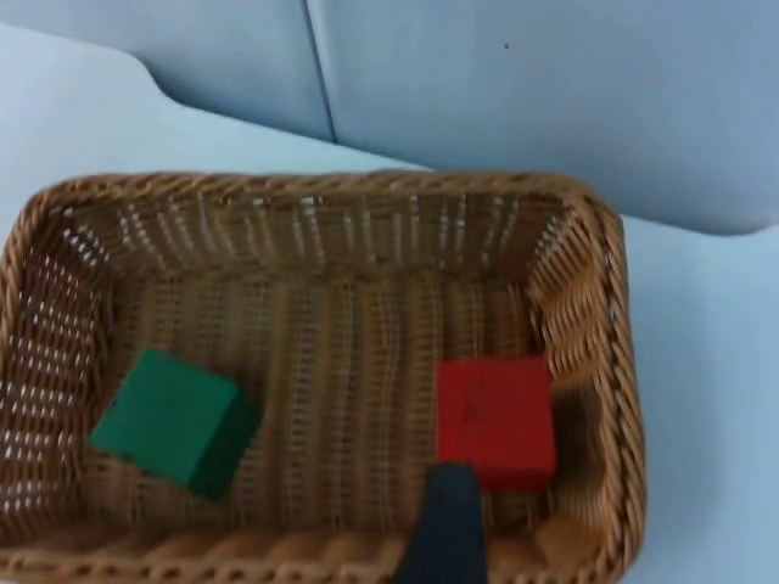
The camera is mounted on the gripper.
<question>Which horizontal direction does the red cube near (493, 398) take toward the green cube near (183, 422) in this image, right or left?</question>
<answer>left</answer>
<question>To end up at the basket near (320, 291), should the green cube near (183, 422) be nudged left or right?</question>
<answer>right</answer>
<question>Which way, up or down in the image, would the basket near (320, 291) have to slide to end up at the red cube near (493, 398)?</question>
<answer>down</answer>
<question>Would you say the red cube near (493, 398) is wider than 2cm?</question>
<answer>yes</answer>
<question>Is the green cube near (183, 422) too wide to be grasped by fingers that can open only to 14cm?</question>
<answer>no</answer>
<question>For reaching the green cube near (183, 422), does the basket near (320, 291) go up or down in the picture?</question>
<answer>down</answer>
